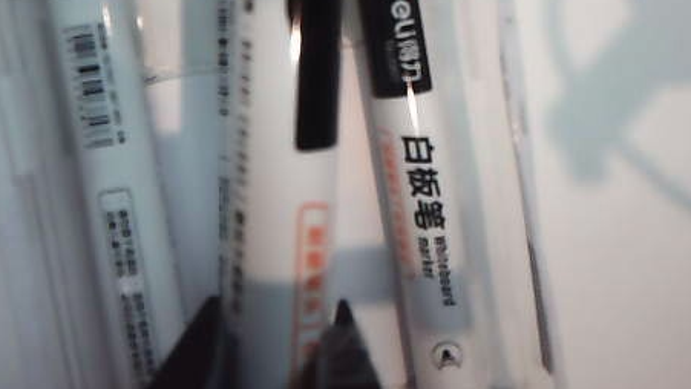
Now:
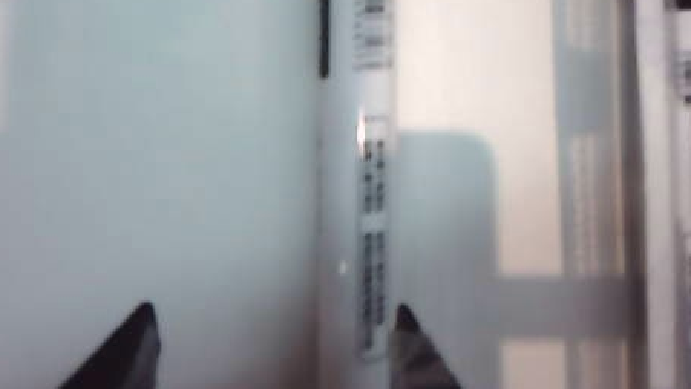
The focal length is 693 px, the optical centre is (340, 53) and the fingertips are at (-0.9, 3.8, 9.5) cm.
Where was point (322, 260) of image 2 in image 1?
out of view
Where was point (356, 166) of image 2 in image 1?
out of view
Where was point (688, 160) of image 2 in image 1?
[84, 124]
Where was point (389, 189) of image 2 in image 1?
out of view
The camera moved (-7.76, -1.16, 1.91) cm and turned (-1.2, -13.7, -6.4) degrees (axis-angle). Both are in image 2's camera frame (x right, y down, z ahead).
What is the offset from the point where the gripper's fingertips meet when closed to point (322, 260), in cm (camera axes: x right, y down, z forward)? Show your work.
In image 1: out of view, so can't triangulate
Estimated depth ≈ 13.1 cm
Right of the camera = (x − centre x) × depth / focal length = (322 − 340) × 13.1 / 693 = -0.3 cm
Down from the camera = (y − centre y) × depth / focal length = (260 − 53) × 13.1 / 693 = 3.9 cm
Offset = (right, down, depth) − fingertips = (-0.3, 3.9, 13.1) − (-0.9, 3.8, 9.5) = (0.6, 0.1, 3.6) cm
Between the fingers? no
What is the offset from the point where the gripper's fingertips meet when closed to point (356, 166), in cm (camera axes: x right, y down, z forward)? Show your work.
In image 1: out of view, so can't triangulate
Estimated depth ≈ 12.5 cm
Right of the camera = (x − centre x) × depth / focal length = (356 − 340) × 12.5 / 693 = 0.3 cm
Down from the camera = (y − centre y) × depth / focal length = (166 − 53) × 12.5 / 693 = 2.0 cm
Offset = (right, down, depth) − fingertips = (0.3, 2.0, 12.5) − (-0.9, 3.8, 9.5) = (1.2, -1.8, 3.0) cm
Between the fingers? no
